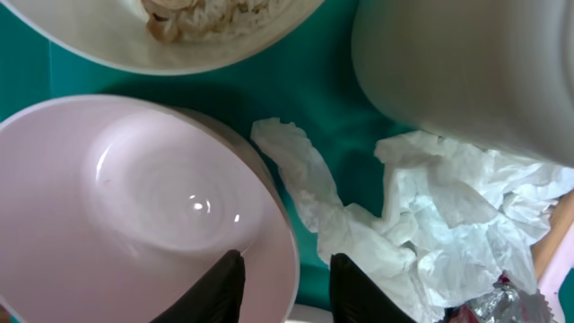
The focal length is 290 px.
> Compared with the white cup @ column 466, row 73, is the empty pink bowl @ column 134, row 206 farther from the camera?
Yes.
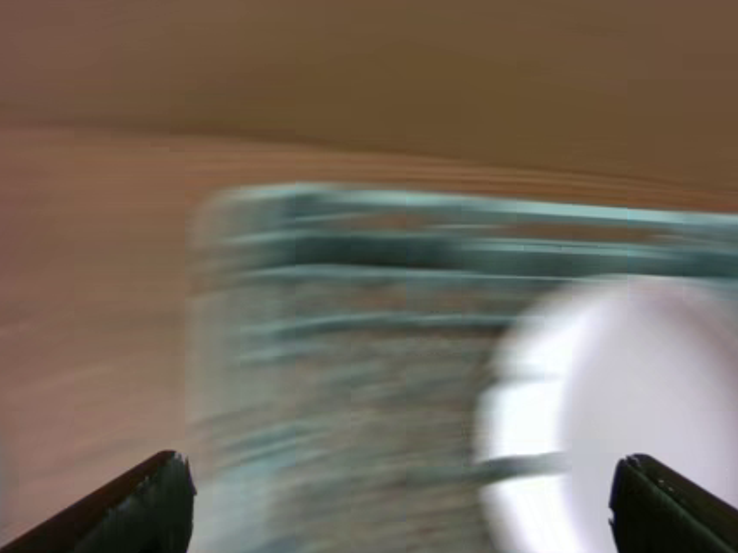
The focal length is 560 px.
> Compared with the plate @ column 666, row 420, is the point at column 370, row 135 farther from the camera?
Yes.
